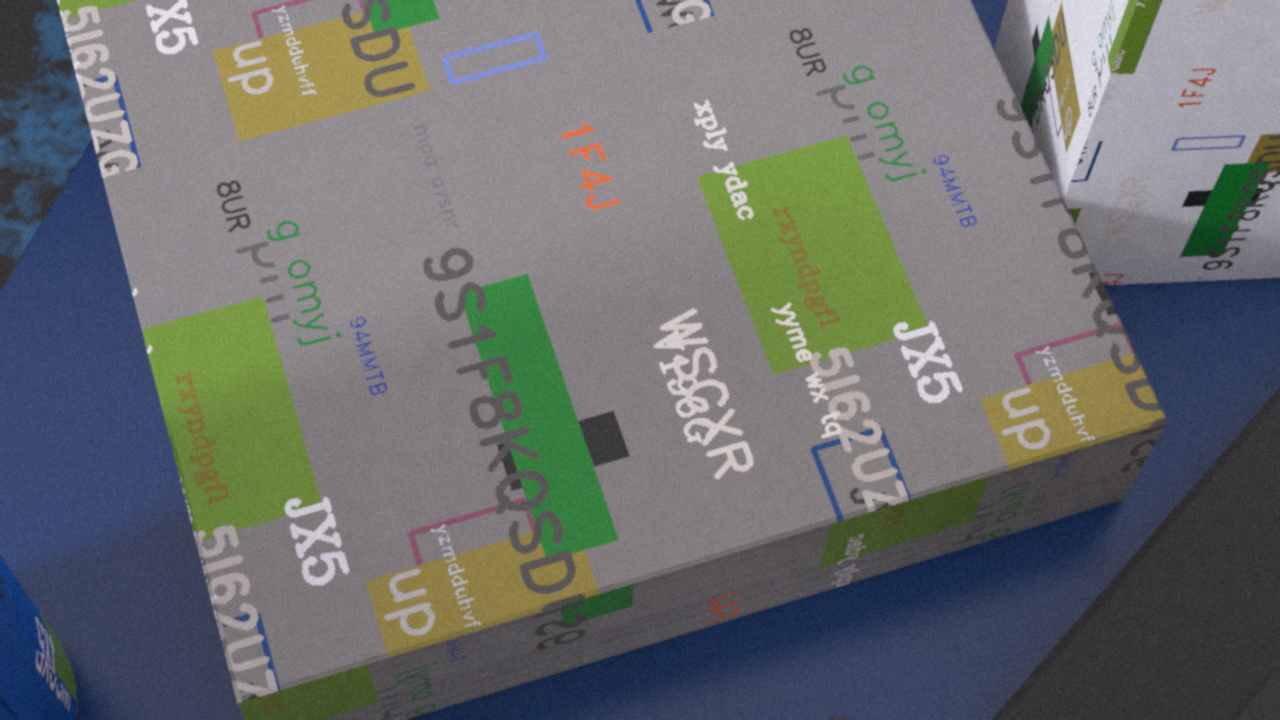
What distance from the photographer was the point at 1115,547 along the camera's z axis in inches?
18.63

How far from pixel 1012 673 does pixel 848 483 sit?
0.201 ft

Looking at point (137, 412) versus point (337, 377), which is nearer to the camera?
point (337, 377)

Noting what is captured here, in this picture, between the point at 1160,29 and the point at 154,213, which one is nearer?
the point at 1160,29

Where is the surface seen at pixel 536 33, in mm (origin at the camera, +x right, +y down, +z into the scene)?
(-22, -70, 477)

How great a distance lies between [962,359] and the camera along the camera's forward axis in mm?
445

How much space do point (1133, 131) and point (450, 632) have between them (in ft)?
0.542

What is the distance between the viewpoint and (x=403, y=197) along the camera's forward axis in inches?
18.08

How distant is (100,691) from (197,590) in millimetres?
28

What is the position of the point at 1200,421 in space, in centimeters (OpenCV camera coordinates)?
(12.2, 1.3, 48.6)

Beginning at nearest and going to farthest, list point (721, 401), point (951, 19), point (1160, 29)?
1. point (1160, 29)
2. point (721, 401)
3. point (951, 19)

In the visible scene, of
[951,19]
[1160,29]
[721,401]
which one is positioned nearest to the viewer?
[1160,29]

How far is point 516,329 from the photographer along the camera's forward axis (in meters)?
0.447

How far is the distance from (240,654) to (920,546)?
141 mm

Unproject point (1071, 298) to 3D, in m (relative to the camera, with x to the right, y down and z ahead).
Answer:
(0.087, -0.012, 0.452)

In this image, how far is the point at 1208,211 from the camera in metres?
0.471

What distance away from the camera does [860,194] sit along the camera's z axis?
0.461 m

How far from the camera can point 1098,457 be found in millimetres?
447

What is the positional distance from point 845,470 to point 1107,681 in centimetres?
7.0

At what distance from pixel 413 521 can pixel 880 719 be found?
0.105 m

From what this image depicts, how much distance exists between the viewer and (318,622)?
16.50 inches

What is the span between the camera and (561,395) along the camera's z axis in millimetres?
440
